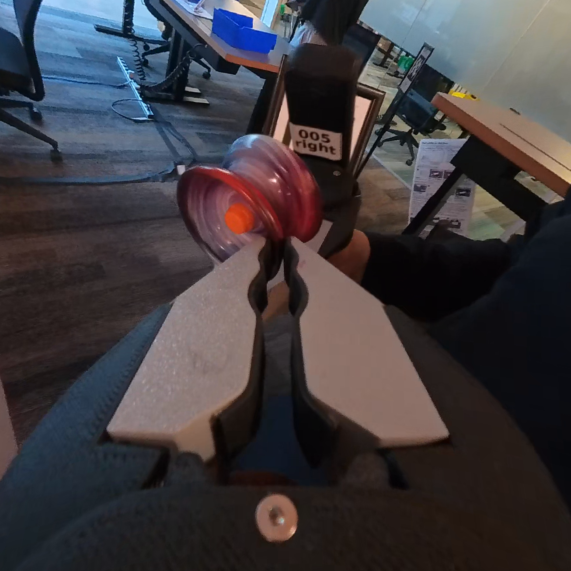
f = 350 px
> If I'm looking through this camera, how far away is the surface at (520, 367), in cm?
Approx. 21.6cm
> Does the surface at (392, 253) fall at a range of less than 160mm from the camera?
No
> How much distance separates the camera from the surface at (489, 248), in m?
Approx. 0.383m
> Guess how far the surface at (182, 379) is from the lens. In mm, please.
Approx. 75mm
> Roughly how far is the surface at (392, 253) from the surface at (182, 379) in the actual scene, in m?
Approx. 0.316m
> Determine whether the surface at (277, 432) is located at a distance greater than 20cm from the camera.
Yes
